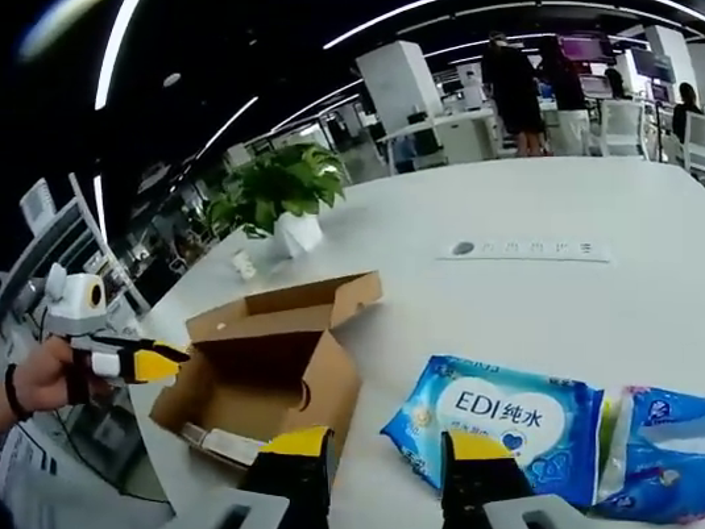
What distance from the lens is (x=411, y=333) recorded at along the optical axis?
342mm

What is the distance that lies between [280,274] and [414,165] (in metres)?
3.660

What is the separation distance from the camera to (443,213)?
0.610m

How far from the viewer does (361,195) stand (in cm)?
104.3

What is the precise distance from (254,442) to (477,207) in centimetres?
59.5

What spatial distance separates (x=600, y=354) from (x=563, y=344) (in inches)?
1.79

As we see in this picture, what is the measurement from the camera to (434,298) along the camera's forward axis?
1.249 feet

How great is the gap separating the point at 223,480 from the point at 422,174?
1.045 m

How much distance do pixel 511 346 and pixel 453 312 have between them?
0.317 ft

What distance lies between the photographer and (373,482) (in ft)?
0.645

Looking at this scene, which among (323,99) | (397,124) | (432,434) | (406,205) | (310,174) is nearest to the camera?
(432,434)

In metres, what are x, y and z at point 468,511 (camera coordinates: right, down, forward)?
(0.028, 0.063, 0.046)

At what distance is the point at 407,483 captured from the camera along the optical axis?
0.601 feet

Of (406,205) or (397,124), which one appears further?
(397,124)

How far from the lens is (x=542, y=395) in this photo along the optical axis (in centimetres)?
16.7

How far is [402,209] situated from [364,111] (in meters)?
5.681

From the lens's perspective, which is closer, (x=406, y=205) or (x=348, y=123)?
(x=406, y=205)

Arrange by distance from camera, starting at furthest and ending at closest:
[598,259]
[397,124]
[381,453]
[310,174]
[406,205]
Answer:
[397,124]
[406,205]
[310,174]
[598,259]
[381,453]

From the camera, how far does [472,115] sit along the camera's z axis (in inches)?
103.80

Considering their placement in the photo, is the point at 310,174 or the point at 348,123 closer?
the point at 310,174

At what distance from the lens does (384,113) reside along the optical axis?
5045 millimetres

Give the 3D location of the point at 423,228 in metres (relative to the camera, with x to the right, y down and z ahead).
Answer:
(0.152, -0.080, 0.585)

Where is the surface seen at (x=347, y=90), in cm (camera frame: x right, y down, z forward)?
(-23.0, -387.9, 529.8)
